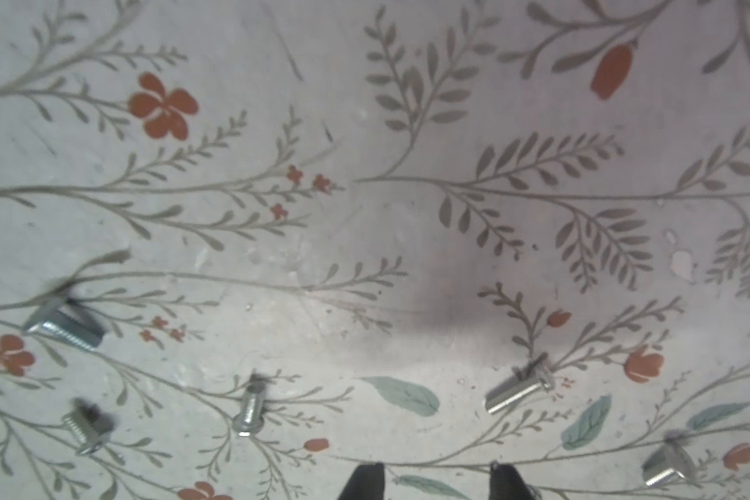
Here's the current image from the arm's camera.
Find the left/right offset of the short screw at pixel 83,432 relative to the tips of the gripper. In cm, please.
Taken left-right from the claw, the short screw at pixel 83,432 is located 10.8 centimeters to the left.
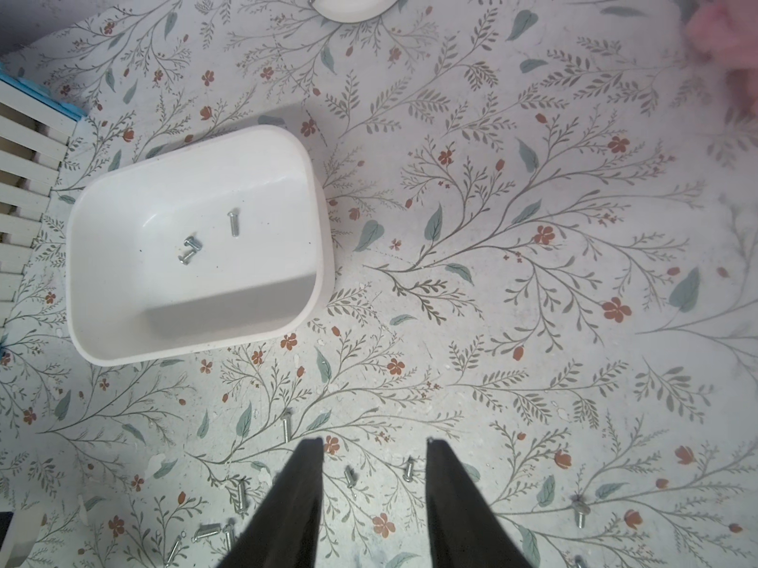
Find the left/right offset of the screw at pixel 207,531 relative to the tips of the gripper. In cm, please.
Taken left-right from the claw, the screw at pixel 207,531 is located 15.8 centimeters to the left.
